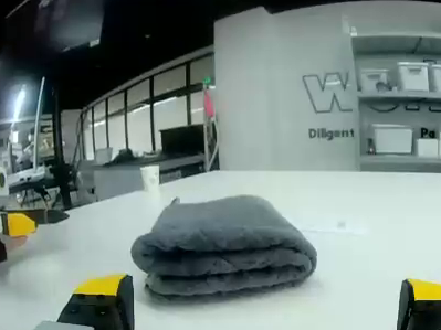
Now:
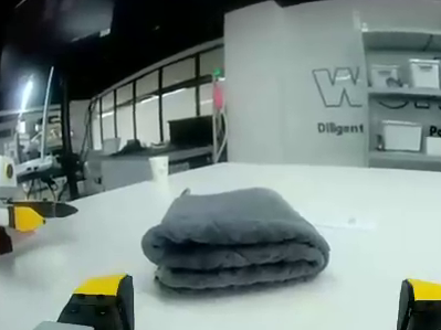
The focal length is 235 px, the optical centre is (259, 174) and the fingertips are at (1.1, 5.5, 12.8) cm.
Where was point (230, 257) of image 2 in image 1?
[217, 264]
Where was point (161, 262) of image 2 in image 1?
[150, 269]
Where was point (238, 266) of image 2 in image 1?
[225, 272]
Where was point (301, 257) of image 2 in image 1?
[288, 262]
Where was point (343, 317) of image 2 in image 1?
[331, 320]
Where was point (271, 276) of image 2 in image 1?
[258, 281]
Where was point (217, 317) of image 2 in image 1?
[206, 322]
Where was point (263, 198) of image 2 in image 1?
[251, 205]
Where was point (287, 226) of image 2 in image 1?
[274, 233]
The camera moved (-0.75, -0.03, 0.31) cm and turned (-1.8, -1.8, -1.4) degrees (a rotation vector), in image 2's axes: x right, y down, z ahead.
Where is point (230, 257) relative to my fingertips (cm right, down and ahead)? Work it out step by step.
Same point in image 1: (217, 264)
Lens distortion: small
With the camera's turn undone = (217, 264) rotated by (1.8, 1.8, 1.4) degrees = (223, 254)
Shift in x = 223 - 230 = -7 px, too small to triangulate
Estimated depth ≈ 20.6 cm
Right of the camera ≈ -2.7 cm
Down from the camera ≈ 7.6 cm
Offset = (right, down, depth) - fingertips = (-2.7, 7.6, 20.6) - (1.1, 5.5, 12.8) = (-3.8, 2.1, 7.8) cm
Between the fingers? no
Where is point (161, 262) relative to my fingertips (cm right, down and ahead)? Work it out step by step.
Same point in image 1: (150, 269)
Lens distortion: too large to triangulate
Estimated depth ≈ 19.6 cm
Right of the camera ≈ -9.3 cm
Down from the camera ≈ 8.2 cm
Offset = (right, down, depth) - fingertips = (-9.3, 8.2, 19.6) - (1.1, 5.5, 12.8) = (-10.4, 2.7, 6.8) cm
Between the fingers? no
